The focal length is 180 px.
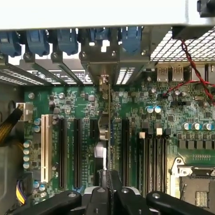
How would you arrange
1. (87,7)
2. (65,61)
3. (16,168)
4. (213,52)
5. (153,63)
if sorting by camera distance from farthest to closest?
(16,168)
(153,63)
(213,52)
(65,61)
(87,7)

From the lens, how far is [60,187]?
8.88 inches

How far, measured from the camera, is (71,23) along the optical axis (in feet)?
0.268

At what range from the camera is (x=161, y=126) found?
0.227 meters

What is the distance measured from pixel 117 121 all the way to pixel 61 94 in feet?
0.272

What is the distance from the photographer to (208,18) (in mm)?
82

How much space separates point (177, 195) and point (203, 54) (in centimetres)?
17.1

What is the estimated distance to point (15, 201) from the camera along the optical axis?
8.71 inches

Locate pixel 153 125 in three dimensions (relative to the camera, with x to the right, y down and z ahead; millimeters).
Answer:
(58, 23, 228)

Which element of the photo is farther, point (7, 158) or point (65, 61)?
point (7, 158)

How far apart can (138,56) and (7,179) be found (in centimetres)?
20.7

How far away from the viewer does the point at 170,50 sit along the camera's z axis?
161 millimetres

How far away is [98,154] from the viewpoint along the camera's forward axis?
16.4 cm

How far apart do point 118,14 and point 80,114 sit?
0.543ft

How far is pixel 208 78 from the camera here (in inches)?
7.93

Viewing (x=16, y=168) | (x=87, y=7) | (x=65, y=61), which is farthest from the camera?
(x=16, y=168)

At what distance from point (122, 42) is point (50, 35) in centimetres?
4.9

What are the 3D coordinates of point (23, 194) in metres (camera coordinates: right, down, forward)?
(-0.097, 0.101, 0.194)

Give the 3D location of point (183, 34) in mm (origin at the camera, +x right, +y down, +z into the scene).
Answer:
(42, -40, 99)

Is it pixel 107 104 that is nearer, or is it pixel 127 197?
pixel 127 197

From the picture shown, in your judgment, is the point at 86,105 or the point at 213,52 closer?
the point at 213,52

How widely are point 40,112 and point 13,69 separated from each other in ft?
0.320

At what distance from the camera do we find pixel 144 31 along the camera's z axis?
0.117 metres
